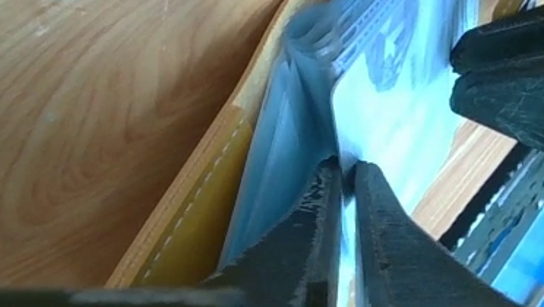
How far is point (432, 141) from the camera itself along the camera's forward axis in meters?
0.185

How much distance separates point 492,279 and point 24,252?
38.9 centimetres

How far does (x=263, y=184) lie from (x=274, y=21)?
3.2 centimetres

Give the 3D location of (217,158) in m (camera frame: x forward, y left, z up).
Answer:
(0.119, 0.010, -0.001)

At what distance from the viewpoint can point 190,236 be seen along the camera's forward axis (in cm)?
12.1

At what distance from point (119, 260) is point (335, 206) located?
4.2 cm

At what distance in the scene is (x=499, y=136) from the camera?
0.972ft

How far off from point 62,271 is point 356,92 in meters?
0.063

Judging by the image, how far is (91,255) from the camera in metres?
0.118

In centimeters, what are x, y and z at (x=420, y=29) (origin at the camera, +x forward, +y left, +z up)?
(14.6, -3.5, 2.9)

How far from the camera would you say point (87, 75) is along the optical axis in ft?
0.321

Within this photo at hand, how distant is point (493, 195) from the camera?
0.355 metres

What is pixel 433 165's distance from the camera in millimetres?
196

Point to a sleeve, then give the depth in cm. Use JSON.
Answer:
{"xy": [307, 92], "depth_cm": 12.6}

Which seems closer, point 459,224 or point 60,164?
point 60,164

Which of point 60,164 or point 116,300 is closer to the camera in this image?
point 116,300

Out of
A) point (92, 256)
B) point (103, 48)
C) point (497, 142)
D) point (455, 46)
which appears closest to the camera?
point (103, 48)

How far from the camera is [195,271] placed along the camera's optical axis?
0.125m
